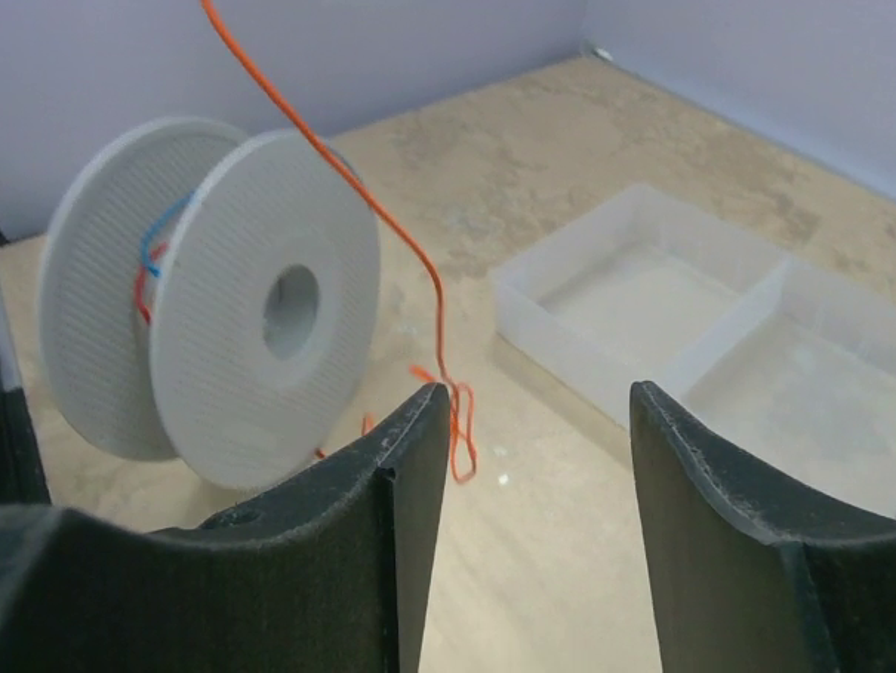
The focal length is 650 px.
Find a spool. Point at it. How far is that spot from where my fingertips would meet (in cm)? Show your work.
Where the fingertips would meet: at (538, 393), depth ~ 15.0 cm
Spool: at (221, 387), depth ~ 31.4 cm
Forward = object depth - fingertip depth = 31.4 - 15.0 = 16.4 cm
Right of the fingertips ~ -15.7 cm
Down from the fingertips ~ 1.4 cm
Total distance = sqrt(forward**2 + right**2 + down**2) = sqrt(16.4**2 + (-15.7)**2 + 1.4**2) = 22.7 cm
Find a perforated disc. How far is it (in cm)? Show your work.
Pixel: (151, 165)
Edge pixels: (90, 442), (159, 120)
Size in pixels = sqrt((159 - 90)**2 + (442 - 120)**2) = 329 px
Physical size ~ 16.6 cm
Distance = focal length * physical size / size in pixels = 650 * 16.6 / 329 = 32.8 cm
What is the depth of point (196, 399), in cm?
29.6
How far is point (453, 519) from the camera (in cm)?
38.3
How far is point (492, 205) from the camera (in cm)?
61.6
